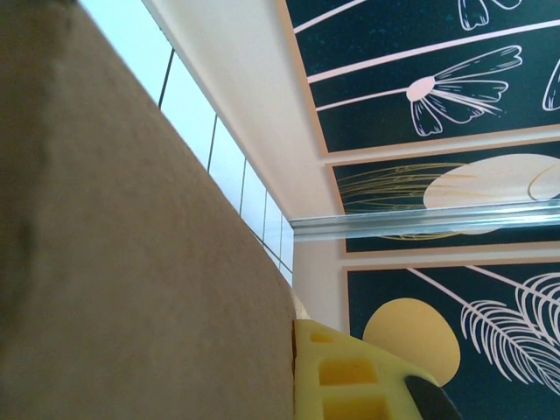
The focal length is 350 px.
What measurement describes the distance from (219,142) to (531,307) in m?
0.65

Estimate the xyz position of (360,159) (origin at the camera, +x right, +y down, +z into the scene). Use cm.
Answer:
(13.8, -8.8, 58.3)

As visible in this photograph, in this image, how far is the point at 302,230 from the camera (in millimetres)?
821

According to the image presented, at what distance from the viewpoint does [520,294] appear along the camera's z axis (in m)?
0.66

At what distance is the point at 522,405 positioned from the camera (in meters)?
0.60

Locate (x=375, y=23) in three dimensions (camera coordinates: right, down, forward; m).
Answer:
(0.101, -0.195, 0.354)

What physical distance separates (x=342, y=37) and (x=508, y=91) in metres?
0.23

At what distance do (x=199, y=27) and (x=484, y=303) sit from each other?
27.19 inches

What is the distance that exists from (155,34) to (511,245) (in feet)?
2.43

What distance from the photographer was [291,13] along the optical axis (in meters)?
0.35

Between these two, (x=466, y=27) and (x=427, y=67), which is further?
(x=427, y=67)

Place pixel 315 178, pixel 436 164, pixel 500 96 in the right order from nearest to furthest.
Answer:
pixel 500 96 → pixel 436 164 → pixel 315 178

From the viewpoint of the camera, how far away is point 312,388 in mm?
60

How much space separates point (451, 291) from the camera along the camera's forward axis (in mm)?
699

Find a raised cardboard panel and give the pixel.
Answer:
[115, 263]

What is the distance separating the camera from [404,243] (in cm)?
76.3

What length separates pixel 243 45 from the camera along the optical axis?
1.247ft

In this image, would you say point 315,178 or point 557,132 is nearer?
point 557,132
